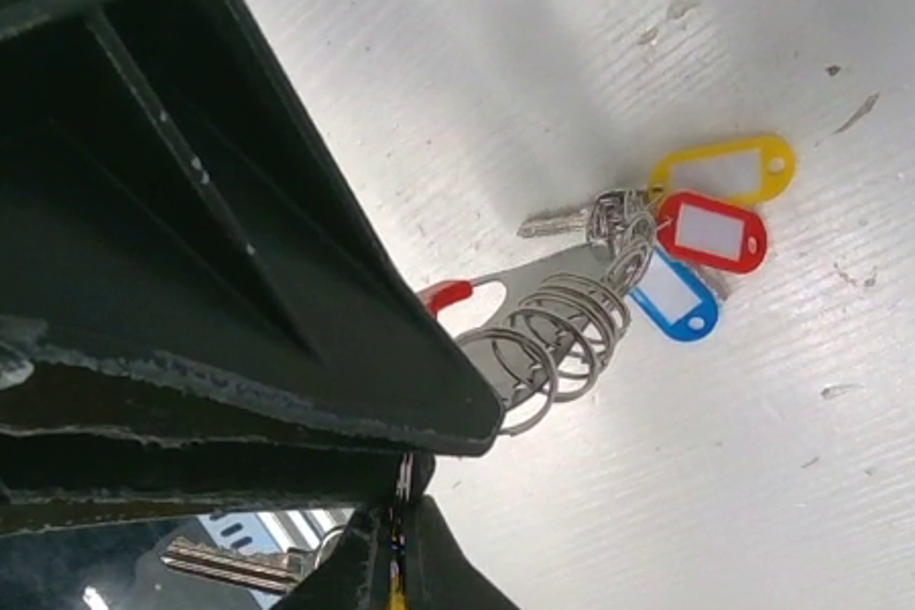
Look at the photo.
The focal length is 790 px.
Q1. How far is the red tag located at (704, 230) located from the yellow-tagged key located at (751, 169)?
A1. Roughly 1.0 inches.

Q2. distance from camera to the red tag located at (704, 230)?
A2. Roughly 11.2 inches.

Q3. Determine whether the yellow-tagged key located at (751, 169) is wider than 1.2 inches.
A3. Nope.

